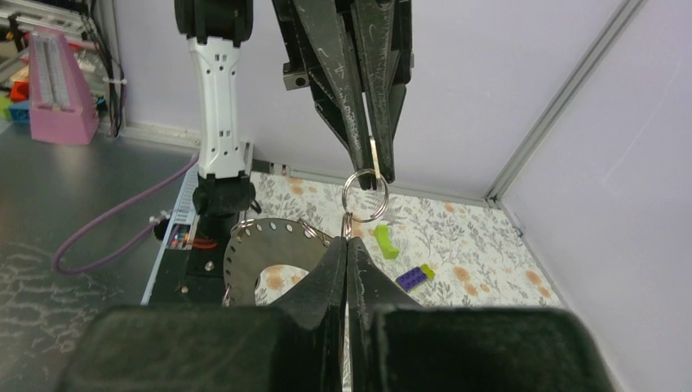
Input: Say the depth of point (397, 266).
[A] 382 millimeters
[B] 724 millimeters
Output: B
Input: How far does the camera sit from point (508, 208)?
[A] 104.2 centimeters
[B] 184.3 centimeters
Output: A
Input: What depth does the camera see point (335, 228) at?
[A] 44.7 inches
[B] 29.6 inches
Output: B
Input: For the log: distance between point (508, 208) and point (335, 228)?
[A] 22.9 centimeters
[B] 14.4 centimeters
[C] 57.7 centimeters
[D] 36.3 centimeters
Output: C
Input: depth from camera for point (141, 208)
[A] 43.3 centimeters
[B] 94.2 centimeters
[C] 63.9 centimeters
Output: C
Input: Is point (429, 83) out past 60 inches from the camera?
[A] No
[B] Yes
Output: A
